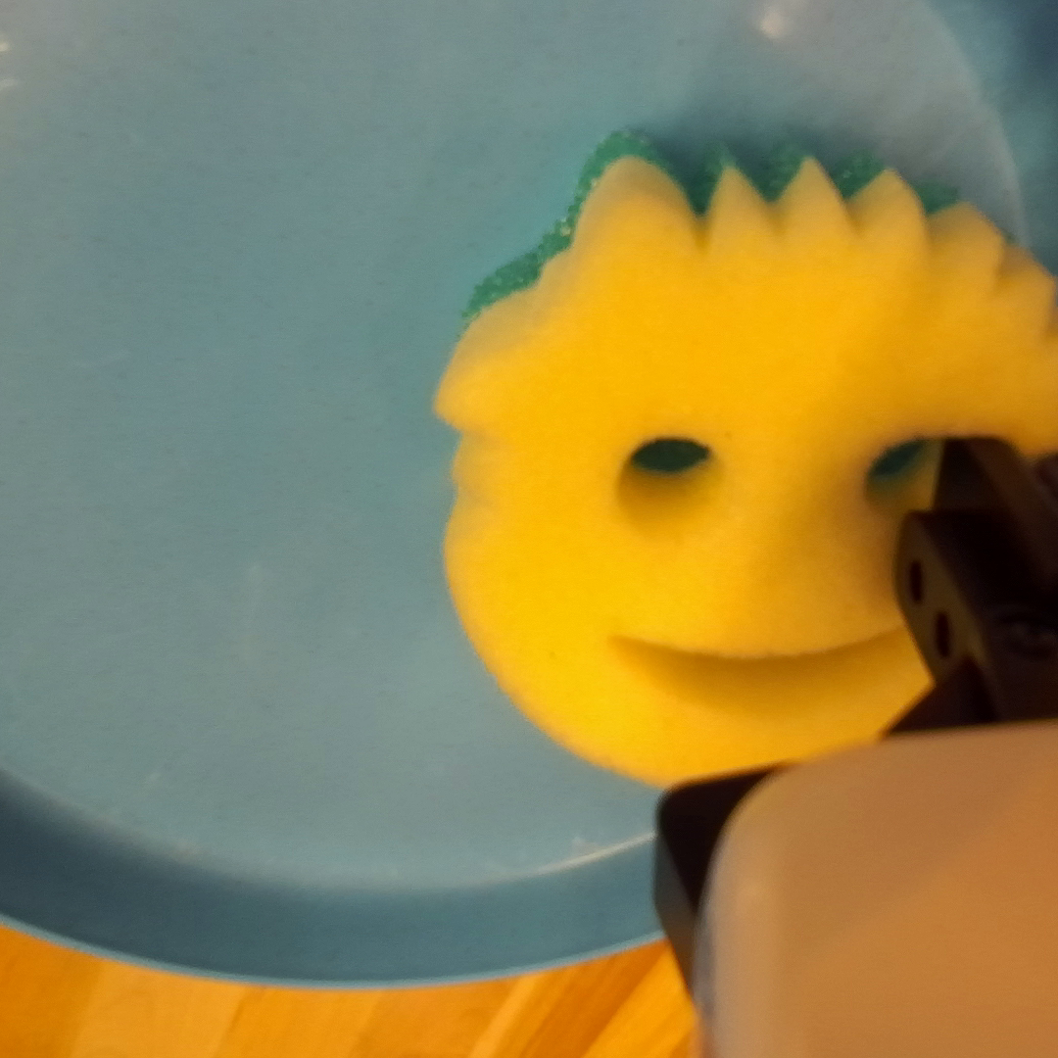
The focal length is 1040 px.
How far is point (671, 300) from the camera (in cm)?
13.3
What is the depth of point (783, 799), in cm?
7.6
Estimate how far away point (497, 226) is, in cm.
16.4
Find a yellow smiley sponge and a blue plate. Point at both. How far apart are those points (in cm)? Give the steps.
Yellow smiley sponge: at (718, 354), depth ≈ 13.7 cm
Blue plate: at (84, 236), depth ≈ 15.5 cm
Gap in the image plane ≈ 9.5 cm
Depth gap = 15.5 - 13.7 = 1.8 cm
Total distance = √(gap in the image plane² + depth gap²) = √(9.5² + 1.8²) = 9.7 cm
